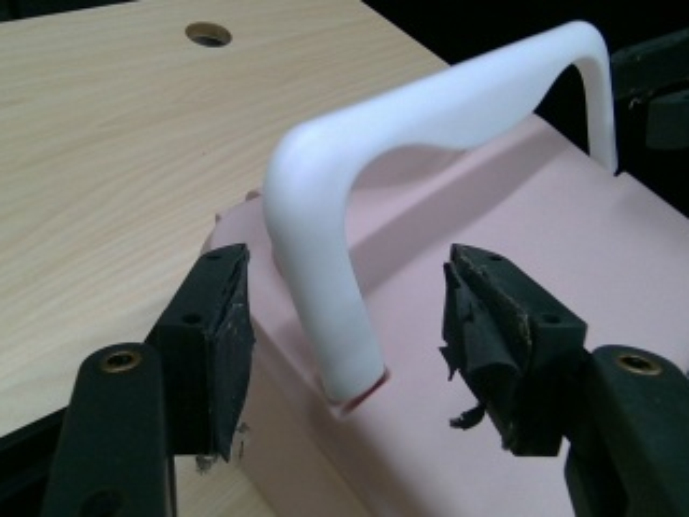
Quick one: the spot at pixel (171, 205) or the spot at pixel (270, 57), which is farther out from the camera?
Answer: the spot at pixel (270, 57)
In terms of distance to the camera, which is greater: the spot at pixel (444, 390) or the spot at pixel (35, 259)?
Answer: the spot at pixel (35, 259)
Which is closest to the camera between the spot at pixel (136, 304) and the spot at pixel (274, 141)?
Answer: the spot at pixel (136, 304)
